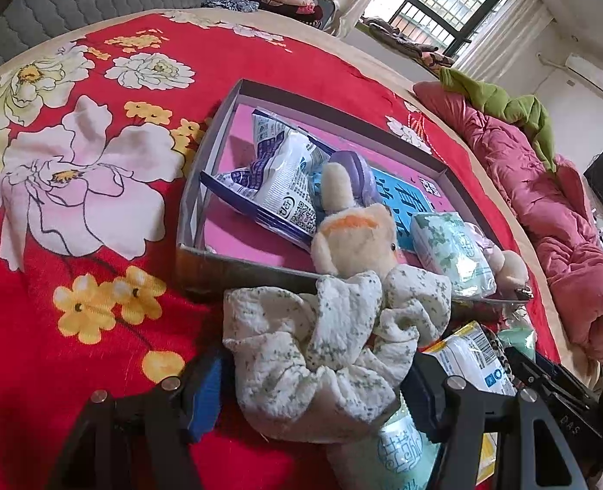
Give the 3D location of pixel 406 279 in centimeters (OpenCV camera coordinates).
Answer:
(4.3, 1.4, 10.3)

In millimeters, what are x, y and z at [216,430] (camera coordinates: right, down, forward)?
(-34, 69, 80)

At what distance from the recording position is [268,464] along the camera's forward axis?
7.9 cm

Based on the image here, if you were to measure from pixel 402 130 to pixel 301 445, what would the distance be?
48.4 cm

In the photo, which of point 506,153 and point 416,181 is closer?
point 416,181

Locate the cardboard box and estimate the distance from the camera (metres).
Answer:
(231, 273), 0.099 metres

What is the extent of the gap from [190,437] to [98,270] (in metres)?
0.076

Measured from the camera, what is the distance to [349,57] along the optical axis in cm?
85.9

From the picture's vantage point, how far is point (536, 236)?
572mm

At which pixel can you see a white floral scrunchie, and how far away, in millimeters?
(318,347), 84 millimeters

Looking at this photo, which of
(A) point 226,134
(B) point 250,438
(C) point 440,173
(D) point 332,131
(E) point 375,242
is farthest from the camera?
(C) point 440,173

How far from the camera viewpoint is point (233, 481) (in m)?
0.069

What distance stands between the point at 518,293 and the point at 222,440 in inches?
10.27

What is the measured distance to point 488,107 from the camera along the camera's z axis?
2.574ft

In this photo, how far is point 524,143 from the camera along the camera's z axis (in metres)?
0.720

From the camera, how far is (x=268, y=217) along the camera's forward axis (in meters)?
0.130

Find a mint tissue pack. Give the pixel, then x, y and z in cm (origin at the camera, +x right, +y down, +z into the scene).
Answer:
(397, 460), at (3.8, 8.7, 7.7)

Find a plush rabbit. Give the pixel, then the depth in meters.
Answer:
(354, 239), 0.123 meters

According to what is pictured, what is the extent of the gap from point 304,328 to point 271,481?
67mm

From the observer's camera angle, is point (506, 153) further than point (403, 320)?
Yes

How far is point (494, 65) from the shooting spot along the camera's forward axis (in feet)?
6.219
